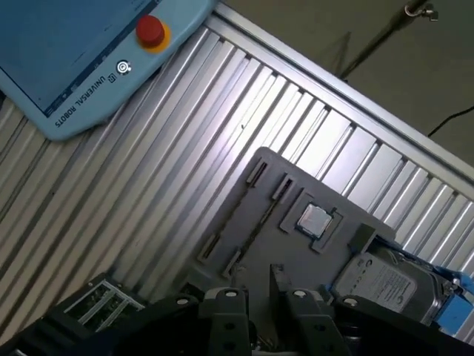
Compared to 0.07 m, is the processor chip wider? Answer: No
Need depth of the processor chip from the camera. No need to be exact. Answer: 0.35 m
